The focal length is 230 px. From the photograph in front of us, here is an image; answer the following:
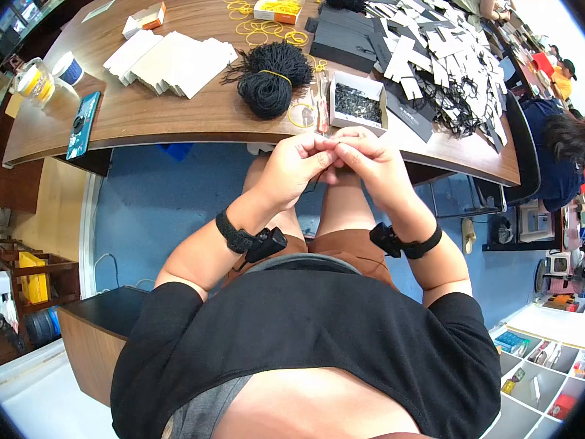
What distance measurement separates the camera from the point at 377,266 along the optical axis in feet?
1.65

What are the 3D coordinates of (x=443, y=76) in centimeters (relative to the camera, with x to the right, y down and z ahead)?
(29.8, -27.4, 29.9)

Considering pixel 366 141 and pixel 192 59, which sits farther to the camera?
pixel 192 59

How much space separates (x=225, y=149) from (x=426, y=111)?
94.4 cm

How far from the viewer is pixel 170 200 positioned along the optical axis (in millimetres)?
1059

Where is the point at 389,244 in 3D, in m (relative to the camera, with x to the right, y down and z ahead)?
(0.156, 0.042, 0.339)

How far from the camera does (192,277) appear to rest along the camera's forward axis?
0.30 meters

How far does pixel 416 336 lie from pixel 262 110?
1.162 feet

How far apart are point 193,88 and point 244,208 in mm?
242

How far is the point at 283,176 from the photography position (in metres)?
0.26

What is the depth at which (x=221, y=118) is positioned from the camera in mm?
332

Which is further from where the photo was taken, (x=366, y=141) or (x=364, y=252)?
(x=364, y=252)

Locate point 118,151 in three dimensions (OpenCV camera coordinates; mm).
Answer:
(-980, -377, 949)

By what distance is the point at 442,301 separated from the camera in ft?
0.93

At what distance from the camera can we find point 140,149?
981mm

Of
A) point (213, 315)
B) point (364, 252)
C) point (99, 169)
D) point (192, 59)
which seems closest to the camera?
point (213, 315)

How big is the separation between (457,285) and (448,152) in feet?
0.89

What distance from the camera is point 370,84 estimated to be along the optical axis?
35.6 centimetres

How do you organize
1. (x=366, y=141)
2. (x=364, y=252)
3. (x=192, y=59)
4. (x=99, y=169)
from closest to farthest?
1. (x=366, y=141)
2. (x=192, y=59)
3. (x=364, y=252)
4. (x=99, y=169)

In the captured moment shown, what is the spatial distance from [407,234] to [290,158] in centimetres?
18.6

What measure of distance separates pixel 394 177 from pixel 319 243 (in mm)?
323

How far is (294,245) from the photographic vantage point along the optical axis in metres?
0.53
